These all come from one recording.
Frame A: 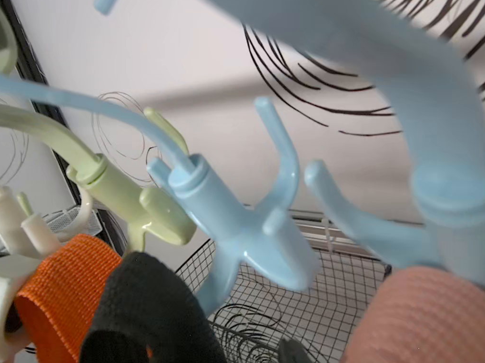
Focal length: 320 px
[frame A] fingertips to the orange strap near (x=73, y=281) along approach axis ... 4.3 centimetres
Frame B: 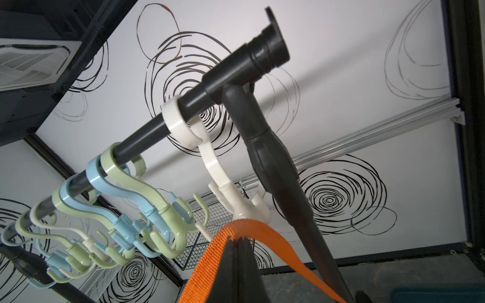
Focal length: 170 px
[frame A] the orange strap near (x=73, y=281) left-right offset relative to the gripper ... left by 6.9 centimetres
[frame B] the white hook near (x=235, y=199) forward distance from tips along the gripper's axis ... 6.0 centimetres
